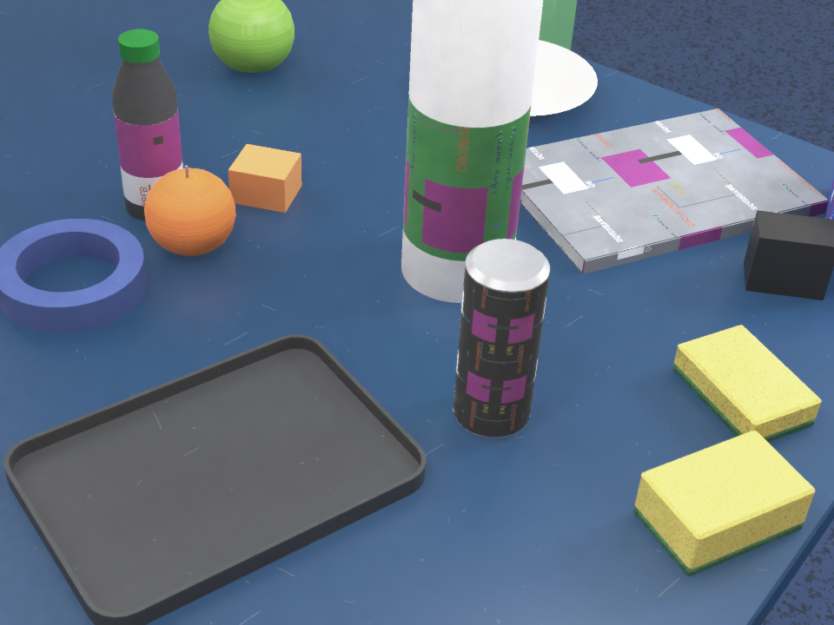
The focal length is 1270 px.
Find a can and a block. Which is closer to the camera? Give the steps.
Can: pixel (499, 337), depth ~ 79.7 cm
Block: pixel (790, 255), depth ~ 97.1 cm
Comparison: 79.7 < 97.1
Closer: can
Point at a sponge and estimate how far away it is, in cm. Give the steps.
Position in the image: (722, 502)
Opposite edges: (649, 532), (795, 469)
Span in pixels = sqrt((795 - 649)**2 + (532 - 469)**2) = 159 px
Real span ~ 10.0 cm
Depth = focal length * real span / span in pixels = 1270 * 10.0 / 159 = 79.9 cm
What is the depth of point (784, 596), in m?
1.52
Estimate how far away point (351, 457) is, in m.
0.83
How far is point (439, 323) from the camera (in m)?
0.95
